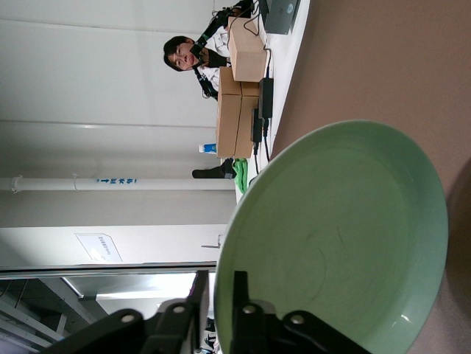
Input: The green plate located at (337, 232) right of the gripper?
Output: yes
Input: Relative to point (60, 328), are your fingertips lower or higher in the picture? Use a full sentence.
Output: The fingertips are higher in the picture.
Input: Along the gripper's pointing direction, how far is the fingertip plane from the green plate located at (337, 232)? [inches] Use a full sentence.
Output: Along the gripper's pointing direction, the green plate located at (337, 232) lies ahead of the fingertips by 1 in.
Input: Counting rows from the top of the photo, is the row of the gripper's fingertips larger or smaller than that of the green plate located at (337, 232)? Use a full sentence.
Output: The row number is larger for the gripper's fingertips.
